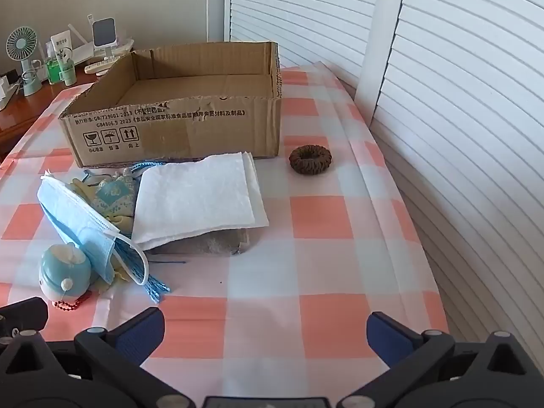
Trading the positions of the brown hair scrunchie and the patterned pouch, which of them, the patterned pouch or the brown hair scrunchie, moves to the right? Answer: the patterned pouch
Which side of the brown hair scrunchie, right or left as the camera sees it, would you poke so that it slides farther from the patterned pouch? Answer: left
